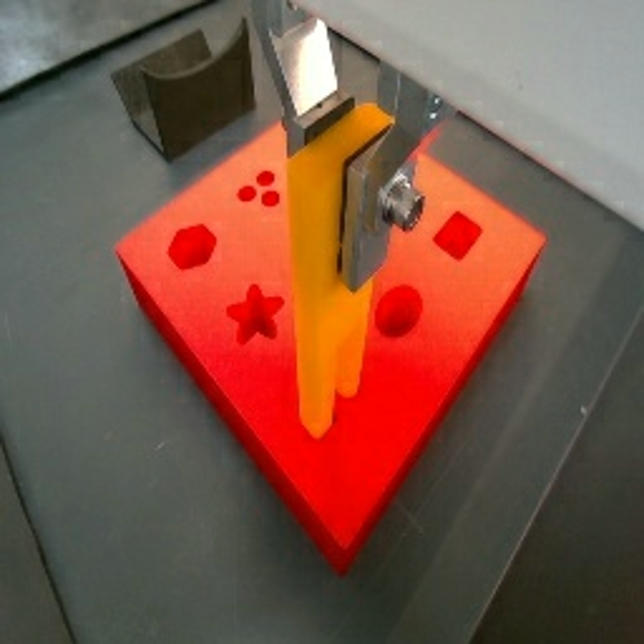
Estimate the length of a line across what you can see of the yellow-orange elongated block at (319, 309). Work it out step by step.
Real size ≈ 12.7 cm
Opposite edges: (306, 427), (341, 122)
Size in pixels = √((341 − 306)² + (427 − 122)²) = 307 px
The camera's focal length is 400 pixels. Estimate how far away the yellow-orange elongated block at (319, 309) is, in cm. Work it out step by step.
Distance = focal length × real size / size in pixels = 400 × 12.7 / 307 = 16.5 cm
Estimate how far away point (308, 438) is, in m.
0.22
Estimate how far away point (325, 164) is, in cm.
11.9
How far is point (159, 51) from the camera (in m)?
0.46
